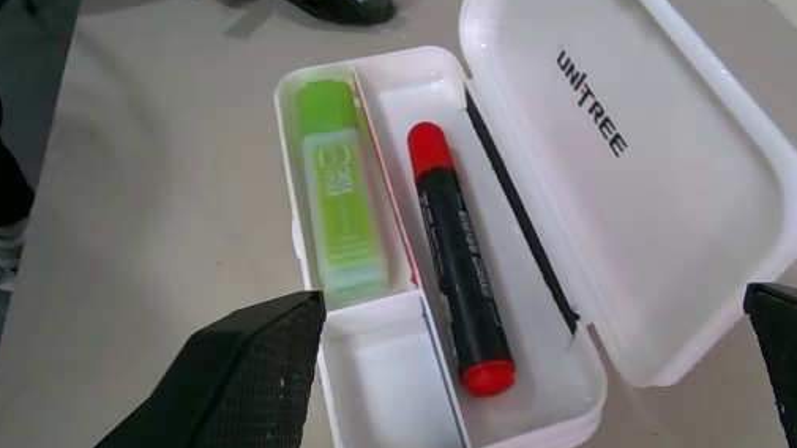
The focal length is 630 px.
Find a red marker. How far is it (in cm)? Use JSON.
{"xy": [485, 362], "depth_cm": 19.3}
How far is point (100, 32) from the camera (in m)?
0.322
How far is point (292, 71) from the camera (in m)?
0.277
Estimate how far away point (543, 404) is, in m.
0.203
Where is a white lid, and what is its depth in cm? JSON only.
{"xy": [674, 212], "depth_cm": 16.9}
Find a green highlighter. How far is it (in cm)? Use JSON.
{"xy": [347, 243], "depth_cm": 22.3}
